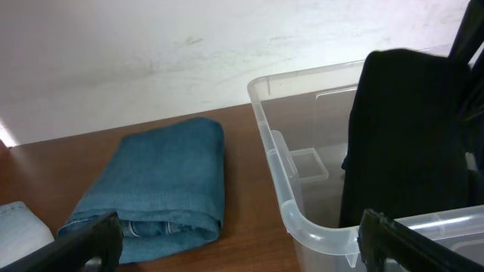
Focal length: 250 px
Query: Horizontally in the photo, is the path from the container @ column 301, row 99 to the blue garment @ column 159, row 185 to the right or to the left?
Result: Left.
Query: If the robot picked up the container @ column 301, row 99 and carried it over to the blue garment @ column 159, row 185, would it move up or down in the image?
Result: Down.
